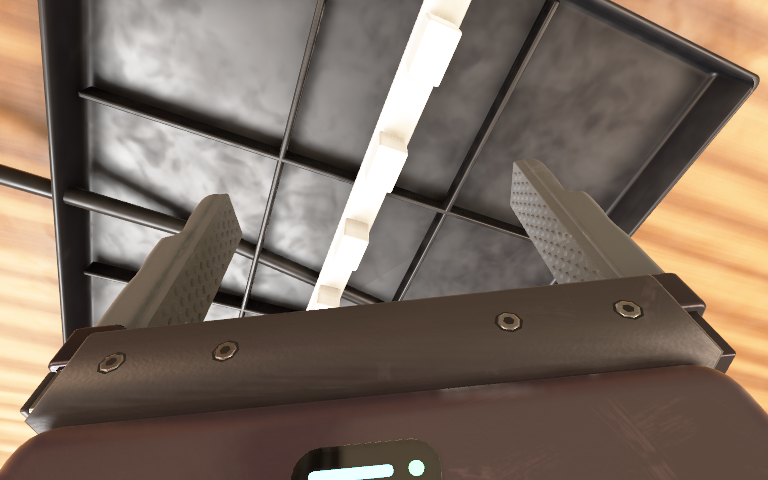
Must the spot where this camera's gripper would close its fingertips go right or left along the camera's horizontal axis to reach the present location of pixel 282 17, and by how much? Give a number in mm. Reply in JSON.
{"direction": "left", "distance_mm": 69}

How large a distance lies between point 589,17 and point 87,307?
548 millimetres

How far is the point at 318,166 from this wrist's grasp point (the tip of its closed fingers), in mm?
197

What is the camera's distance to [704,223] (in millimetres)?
418

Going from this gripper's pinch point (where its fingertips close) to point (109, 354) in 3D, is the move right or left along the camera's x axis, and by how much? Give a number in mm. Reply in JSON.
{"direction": "left", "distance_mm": 46}

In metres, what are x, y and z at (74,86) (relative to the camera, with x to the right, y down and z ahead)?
(-0.233, -0.116, 0.305)

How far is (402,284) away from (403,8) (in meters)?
0.25

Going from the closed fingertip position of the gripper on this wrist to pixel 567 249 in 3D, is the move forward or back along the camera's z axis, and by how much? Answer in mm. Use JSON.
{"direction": "back", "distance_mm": 47}

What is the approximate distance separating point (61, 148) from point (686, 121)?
50.6cm

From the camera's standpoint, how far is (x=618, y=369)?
63 millimetres

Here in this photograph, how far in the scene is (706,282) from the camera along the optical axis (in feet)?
1.52

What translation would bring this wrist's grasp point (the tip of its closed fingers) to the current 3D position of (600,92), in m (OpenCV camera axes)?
(0.183, -0.105, 0.171)

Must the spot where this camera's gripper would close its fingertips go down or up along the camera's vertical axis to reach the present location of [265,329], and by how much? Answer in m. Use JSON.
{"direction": "down", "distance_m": 0.033}

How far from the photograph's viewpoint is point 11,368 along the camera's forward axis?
1.639 ft

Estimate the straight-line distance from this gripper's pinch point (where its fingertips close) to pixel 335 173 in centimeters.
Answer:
19.3

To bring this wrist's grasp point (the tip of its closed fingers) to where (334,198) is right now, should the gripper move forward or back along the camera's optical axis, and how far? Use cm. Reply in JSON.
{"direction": "forward", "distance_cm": 21.6}

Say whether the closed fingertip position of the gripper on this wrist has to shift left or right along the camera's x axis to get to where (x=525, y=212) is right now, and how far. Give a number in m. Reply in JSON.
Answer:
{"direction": "right", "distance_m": 0.056}

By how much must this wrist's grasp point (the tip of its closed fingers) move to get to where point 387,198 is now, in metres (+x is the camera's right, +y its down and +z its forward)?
(0.008, -0.023, 0.218)

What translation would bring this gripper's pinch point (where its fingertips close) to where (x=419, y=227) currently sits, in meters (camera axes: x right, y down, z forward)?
(0.040, 0.004, 0.238)

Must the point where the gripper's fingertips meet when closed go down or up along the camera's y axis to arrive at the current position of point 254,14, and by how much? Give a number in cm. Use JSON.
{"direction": "up", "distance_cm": 14.7}
